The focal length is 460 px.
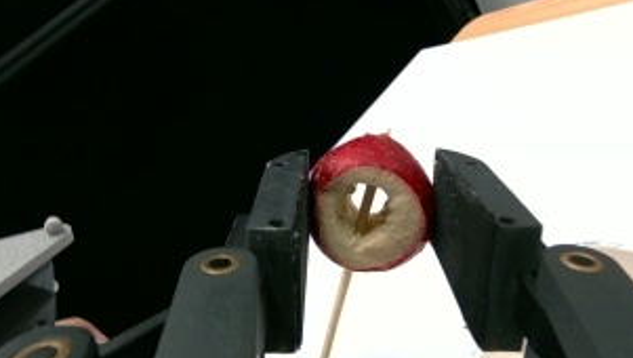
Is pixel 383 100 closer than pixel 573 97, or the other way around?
pixel 573 97

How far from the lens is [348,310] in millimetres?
305

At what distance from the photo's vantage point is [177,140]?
125.9 cm

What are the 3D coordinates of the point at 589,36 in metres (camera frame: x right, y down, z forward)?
(0.220, -0.114, 0.353)

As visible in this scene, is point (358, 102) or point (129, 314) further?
point (358, 102)

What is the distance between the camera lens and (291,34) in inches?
52.98

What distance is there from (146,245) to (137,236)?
32mm

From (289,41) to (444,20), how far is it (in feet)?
1.595

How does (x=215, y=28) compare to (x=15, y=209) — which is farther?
(x=215, y=28)

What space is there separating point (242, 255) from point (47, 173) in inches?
49.43

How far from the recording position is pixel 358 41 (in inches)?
56.29

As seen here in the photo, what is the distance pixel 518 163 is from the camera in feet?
0.985

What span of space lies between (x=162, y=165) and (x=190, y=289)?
125.4 centimetres

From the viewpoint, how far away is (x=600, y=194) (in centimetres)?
23.7

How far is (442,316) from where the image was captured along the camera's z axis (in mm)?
249

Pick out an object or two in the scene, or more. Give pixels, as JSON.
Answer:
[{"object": "skewer", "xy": [333, 327]}]

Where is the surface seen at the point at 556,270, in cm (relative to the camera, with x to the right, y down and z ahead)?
(3.5, 1.3, 6.5)

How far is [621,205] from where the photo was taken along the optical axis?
224 mm
